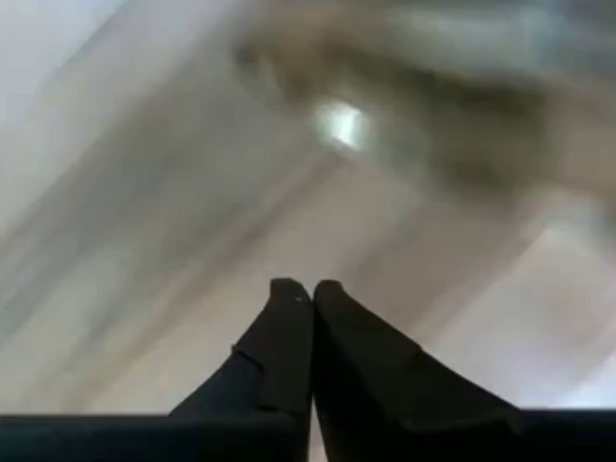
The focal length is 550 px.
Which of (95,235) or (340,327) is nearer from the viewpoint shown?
(340,327)

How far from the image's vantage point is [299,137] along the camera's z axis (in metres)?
0.130

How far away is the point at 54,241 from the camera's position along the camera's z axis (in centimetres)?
11.9

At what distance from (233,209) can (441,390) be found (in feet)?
0.246

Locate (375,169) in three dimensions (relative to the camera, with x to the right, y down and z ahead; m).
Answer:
(0.016, -0.015, 0.137)

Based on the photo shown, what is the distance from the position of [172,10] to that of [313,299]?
68mm

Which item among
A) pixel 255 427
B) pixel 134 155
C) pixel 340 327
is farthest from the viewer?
pixel 134 155

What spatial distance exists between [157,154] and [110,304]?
3.7cm

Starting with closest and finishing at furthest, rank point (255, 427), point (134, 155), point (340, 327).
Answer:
point (255, 427) < point (340, 327) < point (134, 155)

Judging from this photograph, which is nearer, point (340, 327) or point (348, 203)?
point (340, 327)

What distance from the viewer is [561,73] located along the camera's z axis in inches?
5.78

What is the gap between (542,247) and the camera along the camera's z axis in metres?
0.156

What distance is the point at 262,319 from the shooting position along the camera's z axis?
3.42 inches

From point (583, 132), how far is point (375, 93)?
0.060 metres

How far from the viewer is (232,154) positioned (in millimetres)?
125

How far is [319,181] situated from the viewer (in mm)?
133

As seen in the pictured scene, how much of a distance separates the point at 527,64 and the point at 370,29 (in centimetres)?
4.3

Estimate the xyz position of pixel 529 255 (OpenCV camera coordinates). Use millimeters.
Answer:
(60, 7, 155)

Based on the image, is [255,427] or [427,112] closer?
[255,427]

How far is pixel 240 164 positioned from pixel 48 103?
0.044 meters

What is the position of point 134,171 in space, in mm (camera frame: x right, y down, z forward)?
(-39, -13, 120)

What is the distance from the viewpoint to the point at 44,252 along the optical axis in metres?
0.118

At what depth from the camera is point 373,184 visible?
0.138m
